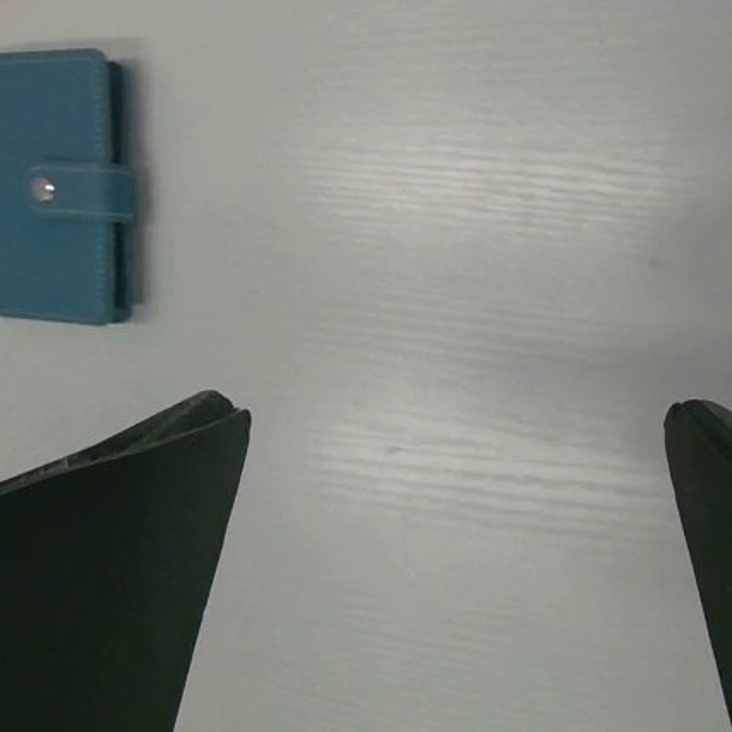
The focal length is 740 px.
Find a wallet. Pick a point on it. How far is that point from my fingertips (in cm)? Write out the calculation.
Where the fingertips would meet: pixel (453, 408), depth ≈ 14.9 cm
Wallet: pixel (40, 98), depth ≈ 27.9 cm
Ahead = object depth - fingertip depth = 27.9 - 14.9 = 13.0 cm
Right of the fingertips ≈ -16.0 cm
Down from the fingertips ≈ -10.2 cm
Distance = sqrt(ahead^2 + right^2 + down^2) = sqrt(13.0^2 + (-16.0)^2 + (-10.2)^2) = 23.0 cm
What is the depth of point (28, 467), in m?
0.329
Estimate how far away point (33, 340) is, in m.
0.317
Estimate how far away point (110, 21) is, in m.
0.286
